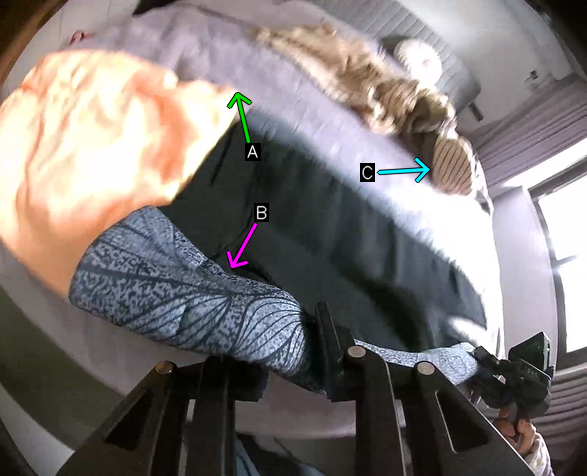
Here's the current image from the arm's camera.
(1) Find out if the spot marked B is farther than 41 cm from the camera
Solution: no
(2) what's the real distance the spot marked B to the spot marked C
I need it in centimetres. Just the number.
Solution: 62
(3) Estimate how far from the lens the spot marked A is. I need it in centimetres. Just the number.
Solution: 31
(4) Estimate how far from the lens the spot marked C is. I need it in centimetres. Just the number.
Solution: 55
